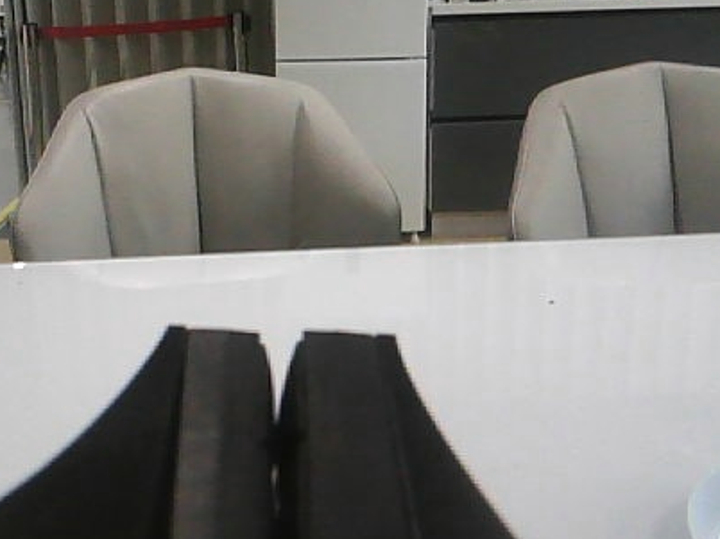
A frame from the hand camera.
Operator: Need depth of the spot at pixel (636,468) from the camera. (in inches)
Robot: 21.0
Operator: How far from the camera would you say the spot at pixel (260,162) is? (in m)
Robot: 1.182
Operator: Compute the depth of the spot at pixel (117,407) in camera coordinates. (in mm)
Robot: 94
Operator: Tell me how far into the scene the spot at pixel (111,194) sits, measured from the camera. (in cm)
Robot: 113.3
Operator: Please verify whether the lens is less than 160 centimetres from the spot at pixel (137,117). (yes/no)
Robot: yes
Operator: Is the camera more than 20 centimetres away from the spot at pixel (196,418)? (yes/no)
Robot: no
